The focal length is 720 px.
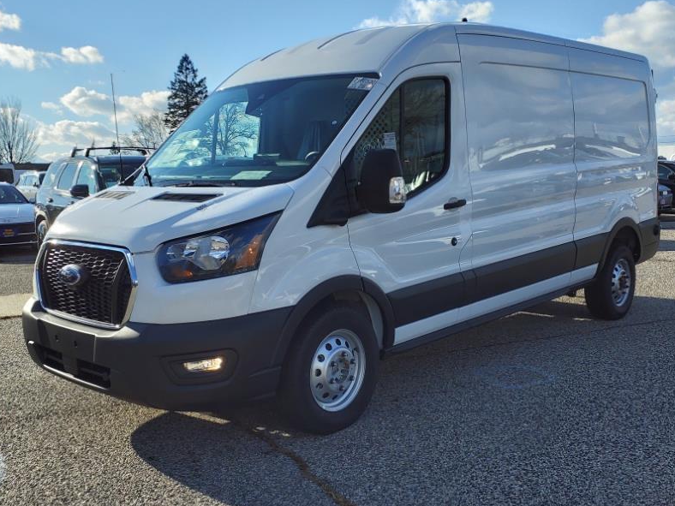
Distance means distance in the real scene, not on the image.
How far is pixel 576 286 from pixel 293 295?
3725 millimetres

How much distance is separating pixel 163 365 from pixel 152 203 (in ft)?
3.38

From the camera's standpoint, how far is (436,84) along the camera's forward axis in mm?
4993

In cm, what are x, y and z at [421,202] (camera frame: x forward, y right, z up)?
(478, 56, 34)

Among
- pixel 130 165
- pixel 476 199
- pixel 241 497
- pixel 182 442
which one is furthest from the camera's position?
pixel 130 165

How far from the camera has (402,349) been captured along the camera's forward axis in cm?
482

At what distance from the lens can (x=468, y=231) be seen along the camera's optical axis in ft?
17.1

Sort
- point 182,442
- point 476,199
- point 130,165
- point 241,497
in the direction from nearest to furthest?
point 241,497
point 182,442
point 476,199
point 130,165

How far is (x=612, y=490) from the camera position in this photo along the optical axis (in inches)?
141

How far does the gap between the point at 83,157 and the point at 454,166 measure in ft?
31.5

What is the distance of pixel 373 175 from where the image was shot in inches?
161

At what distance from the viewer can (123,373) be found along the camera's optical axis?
3.79 m

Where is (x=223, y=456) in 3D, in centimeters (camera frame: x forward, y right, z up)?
(409, -64, -115)

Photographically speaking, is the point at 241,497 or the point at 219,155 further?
the point at 219,155

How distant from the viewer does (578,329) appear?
703 centimetres

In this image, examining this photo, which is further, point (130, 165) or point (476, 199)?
point (130, 165)

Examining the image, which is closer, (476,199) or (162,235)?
(162,235)

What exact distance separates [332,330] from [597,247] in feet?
12.0

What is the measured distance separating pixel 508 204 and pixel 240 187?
2338mm

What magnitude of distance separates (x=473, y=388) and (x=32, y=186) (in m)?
23.9

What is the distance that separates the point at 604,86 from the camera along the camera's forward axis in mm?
6935

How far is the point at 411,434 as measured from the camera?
4.34m

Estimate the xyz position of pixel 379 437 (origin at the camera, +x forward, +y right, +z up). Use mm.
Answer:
(4315, 248, -1097)
